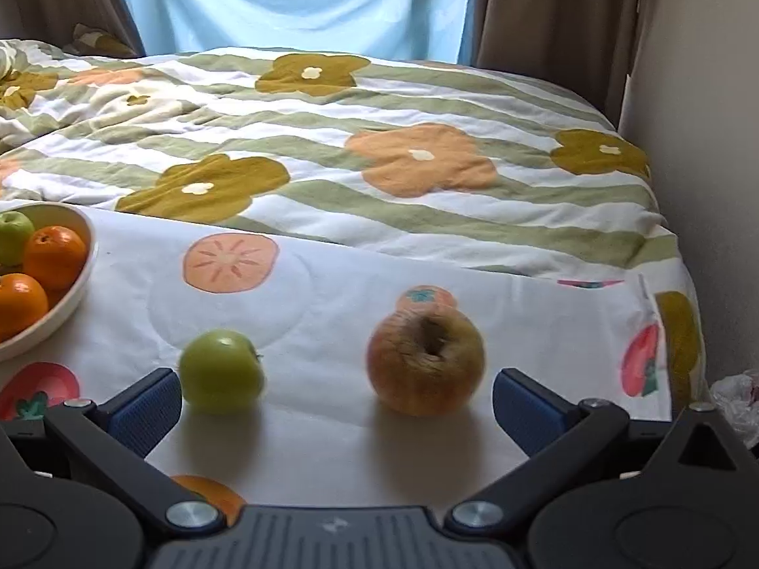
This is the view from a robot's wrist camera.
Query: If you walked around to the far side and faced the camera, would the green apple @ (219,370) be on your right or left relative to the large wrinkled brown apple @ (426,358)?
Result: Right.
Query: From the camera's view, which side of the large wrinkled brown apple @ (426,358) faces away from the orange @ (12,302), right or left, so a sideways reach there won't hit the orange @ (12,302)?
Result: Right.
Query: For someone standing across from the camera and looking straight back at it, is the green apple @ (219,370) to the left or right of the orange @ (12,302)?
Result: Left.
